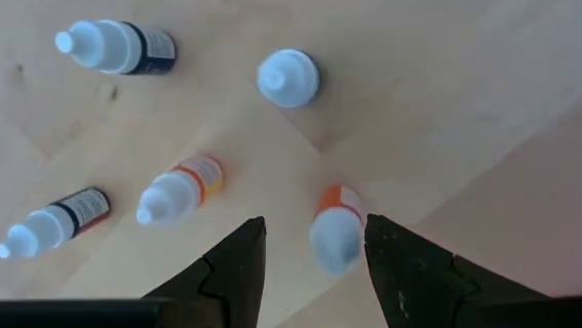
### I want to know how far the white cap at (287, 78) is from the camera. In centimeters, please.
9.2

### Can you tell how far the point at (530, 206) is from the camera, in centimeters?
13.1

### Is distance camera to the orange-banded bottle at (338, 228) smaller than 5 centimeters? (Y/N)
N

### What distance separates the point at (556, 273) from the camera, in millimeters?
136

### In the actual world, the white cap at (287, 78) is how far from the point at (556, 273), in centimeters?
13.5

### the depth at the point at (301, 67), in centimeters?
9.6

